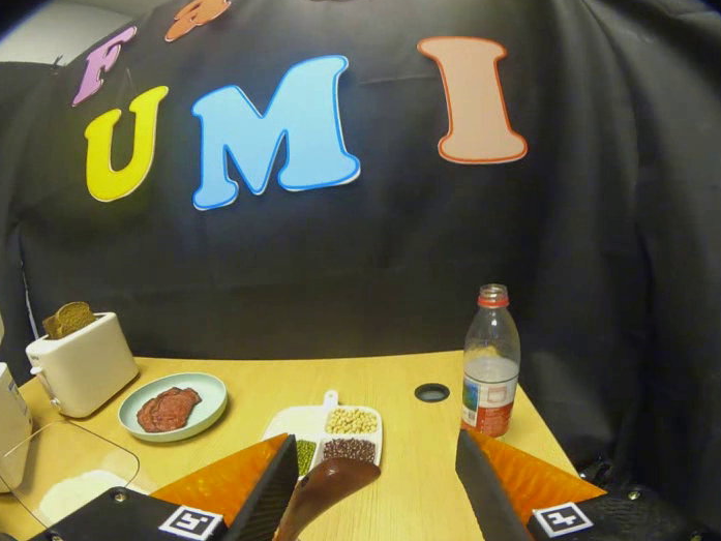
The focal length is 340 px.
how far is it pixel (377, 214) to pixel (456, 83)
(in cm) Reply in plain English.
The estimated distance from pixel (456, 83) to pixel (377, 214) is 30.3 centimetres.
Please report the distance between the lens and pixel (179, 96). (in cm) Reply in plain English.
Looking through the camera, pixel (179, 96) is about 56.9 centimetres away.
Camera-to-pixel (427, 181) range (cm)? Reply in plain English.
Looking through the camera, pixel (427, 181) is about 51.8 centimetres away.
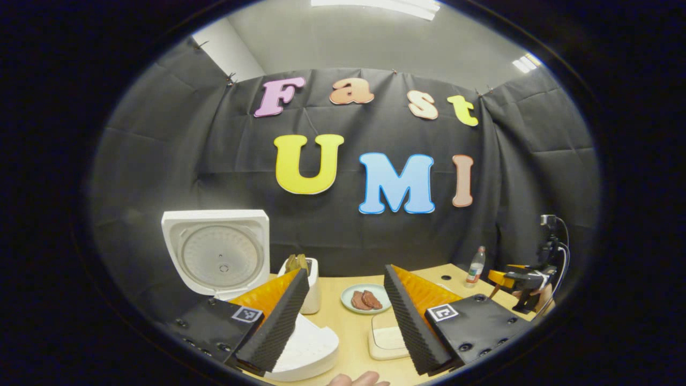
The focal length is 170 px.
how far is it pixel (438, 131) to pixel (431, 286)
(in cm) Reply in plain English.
The estimated distance from pixel (431, 286) to pixel (438, 131) is 97.6 centimetres.
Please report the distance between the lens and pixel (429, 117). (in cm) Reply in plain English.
Looking through the camera, pixel (429, 117) is about 79.9 centimetres away.
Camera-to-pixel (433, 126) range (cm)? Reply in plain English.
Looking through the camera, pixel (433, 126) is about 79.6 centimetres away.
